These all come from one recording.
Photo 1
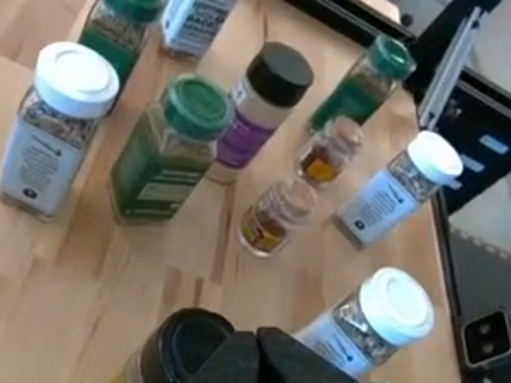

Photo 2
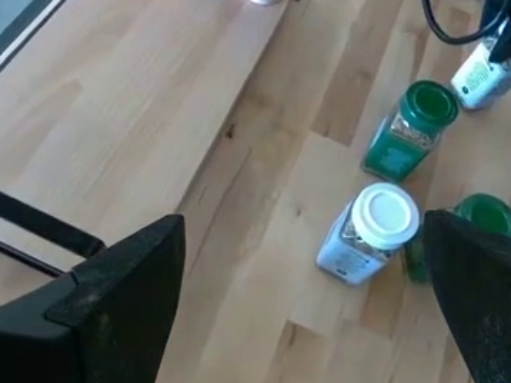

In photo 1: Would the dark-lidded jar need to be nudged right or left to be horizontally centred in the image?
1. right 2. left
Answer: 1
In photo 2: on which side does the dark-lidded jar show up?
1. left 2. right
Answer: 2
